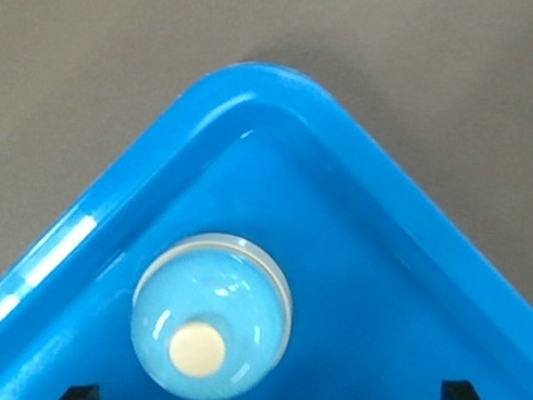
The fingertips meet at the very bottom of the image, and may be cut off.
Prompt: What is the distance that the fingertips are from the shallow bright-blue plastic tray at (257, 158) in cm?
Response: 10.0

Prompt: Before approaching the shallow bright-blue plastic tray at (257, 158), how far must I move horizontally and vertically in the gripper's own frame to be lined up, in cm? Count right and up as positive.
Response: -1.0, 6.1

